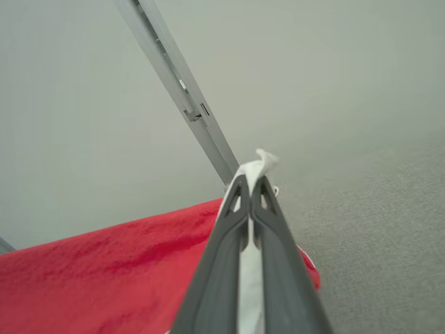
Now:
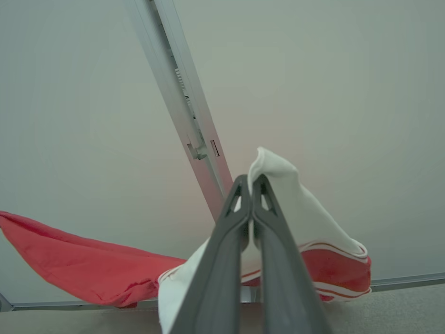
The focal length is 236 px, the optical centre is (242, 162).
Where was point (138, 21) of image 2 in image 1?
[130, 21]
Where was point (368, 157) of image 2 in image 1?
[317, 94]
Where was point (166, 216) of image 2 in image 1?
[177, 173]
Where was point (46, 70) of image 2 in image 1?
[63, 72]
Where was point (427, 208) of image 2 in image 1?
[369, 125]
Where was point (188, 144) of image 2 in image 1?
[184, 110]
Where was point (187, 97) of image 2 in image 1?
[178, 75]
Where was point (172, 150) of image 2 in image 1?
[172, 118]
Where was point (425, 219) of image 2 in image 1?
[370, 134]
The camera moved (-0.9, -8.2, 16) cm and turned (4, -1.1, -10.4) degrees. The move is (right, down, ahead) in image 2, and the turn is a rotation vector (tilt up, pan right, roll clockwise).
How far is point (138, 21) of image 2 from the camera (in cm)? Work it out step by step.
In image 1: (130, 21)
Lens distortion: small
Corrected for the turn = (130, 21) rotated by (-4, 1.1, 10.4) degrees = (164, 27)
Disparity in x = 164 − 138 = 26 px
Pixels from centre = 164 − 242 = -78 px
Depth = (focal length × move right − pixels from centre × move ahead) ÷ disparity = (236 × (-0.9) − (-78) × 16) ÷ 26 = (-212.4 − (-1248)) ÷ 26 = 1035.6 ÷ 26 = 39.8 cm
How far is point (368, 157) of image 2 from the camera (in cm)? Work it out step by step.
In image 1: (317, 94)
Lens distortion: small
Corrected for the turn = (317, 94) rotated by (-4, 1.1, 10.4) degrees = (330, 126)
Disparity in x = 330 − 368 = -38 px
Pixels from centre = 330 − 242 = 88 px
Depth = (focal length × move right − pixels from centre × move ahead) ÷ disparity = (236 × (-0.9) − 88 × 16) ÷ (-38) = (-212.4 − 1408) ÷ (-38) = -1620.4 ÷ (-38) = 42.6 cm
